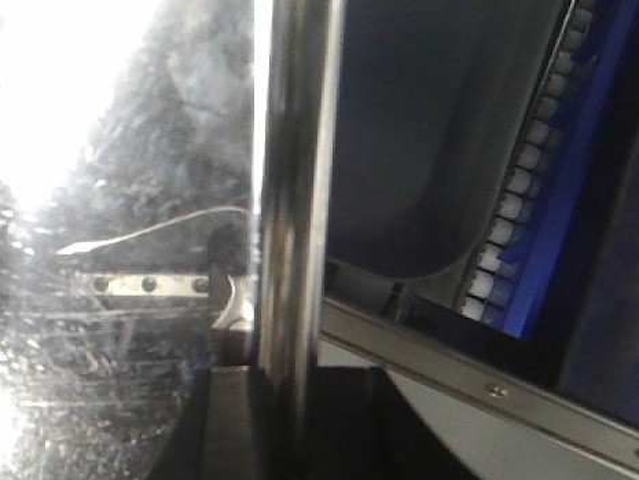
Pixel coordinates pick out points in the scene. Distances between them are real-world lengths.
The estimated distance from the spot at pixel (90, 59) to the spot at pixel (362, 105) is 5 inches.
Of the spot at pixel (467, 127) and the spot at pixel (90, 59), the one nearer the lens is the spot at pixel (90, 59).
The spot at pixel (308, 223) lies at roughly 5 inches from the camera.
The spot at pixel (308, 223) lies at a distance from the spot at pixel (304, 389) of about 1 inch.
